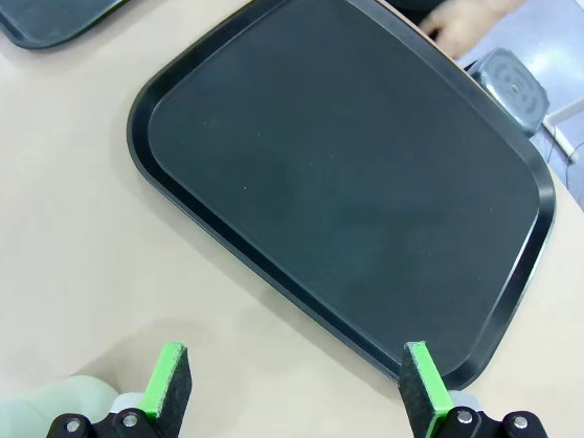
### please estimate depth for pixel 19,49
0.258 meters

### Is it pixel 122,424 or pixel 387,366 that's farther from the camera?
pixel 387,366

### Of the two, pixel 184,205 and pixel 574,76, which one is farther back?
pixel 574,76

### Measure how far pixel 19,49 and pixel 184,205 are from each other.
0.234 meters

